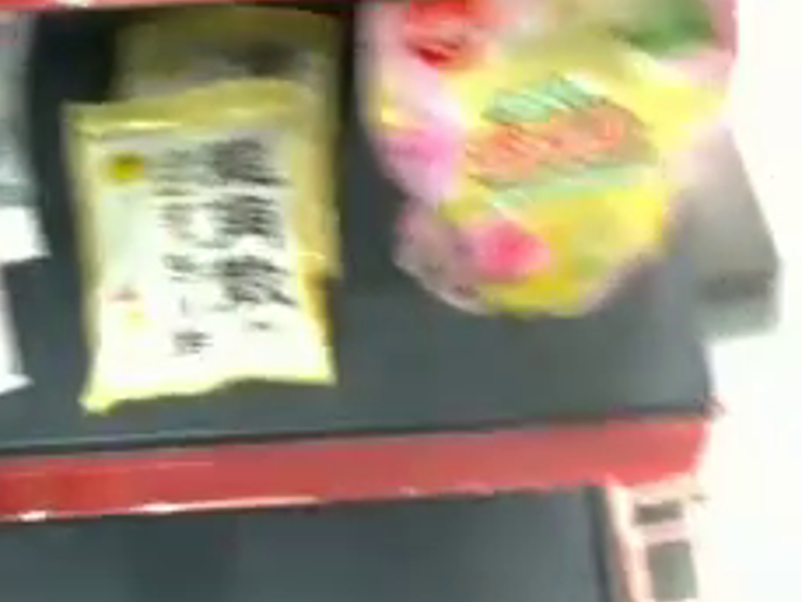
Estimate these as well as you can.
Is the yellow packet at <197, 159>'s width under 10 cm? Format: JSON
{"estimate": false}
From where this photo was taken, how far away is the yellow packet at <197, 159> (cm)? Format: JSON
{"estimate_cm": 66.3}
